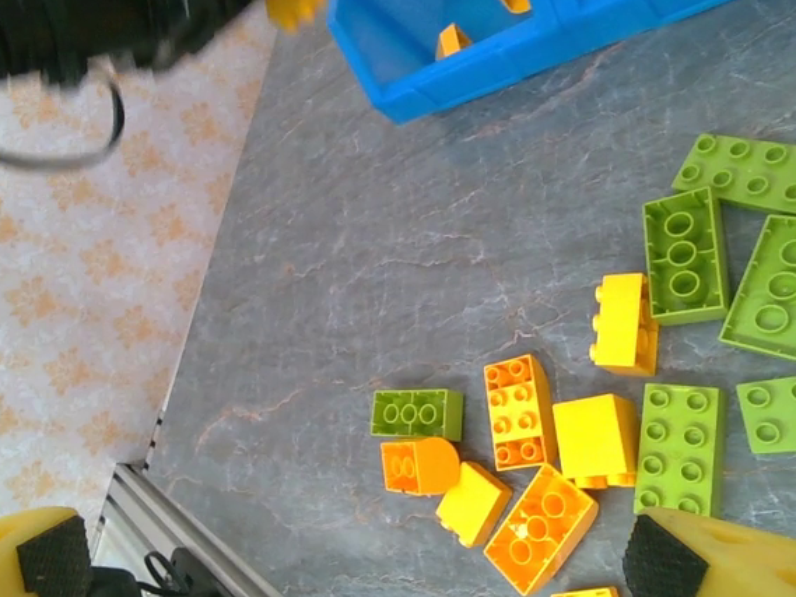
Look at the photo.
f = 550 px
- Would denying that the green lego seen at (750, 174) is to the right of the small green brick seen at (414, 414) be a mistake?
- Yes.
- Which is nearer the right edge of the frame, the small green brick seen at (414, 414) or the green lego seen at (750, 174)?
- The green lego.
